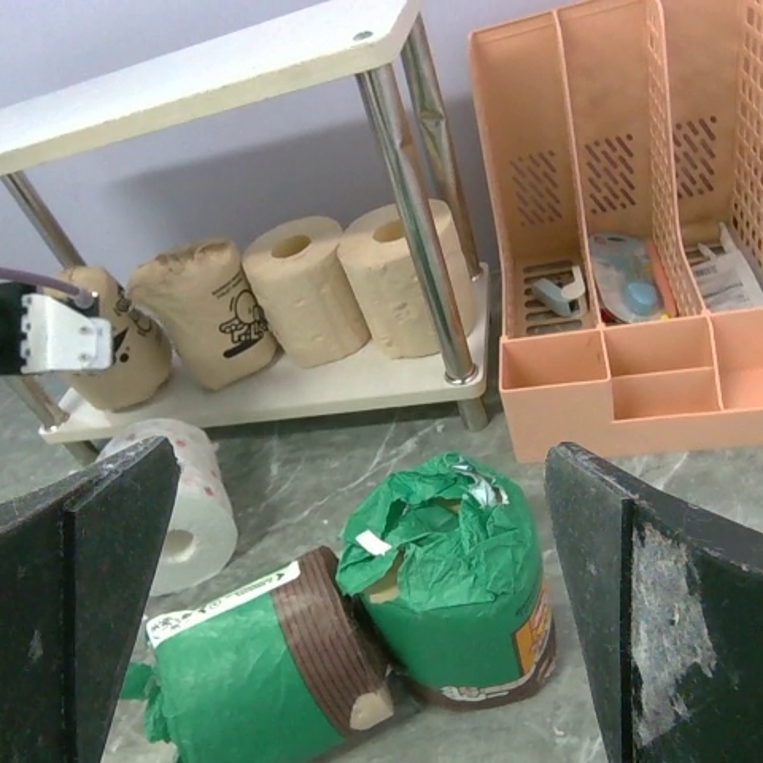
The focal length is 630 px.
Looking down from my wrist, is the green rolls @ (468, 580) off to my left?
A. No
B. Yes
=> A. No
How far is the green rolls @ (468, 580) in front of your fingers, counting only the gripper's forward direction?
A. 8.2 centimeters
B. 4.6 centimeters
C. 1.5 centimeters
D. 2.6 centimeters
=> B. 4.6 centimeters
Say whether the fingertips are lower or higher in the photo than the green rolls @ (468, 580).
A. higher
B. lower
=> A. higher
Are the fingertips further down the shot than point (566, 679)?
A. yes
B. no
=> B. no
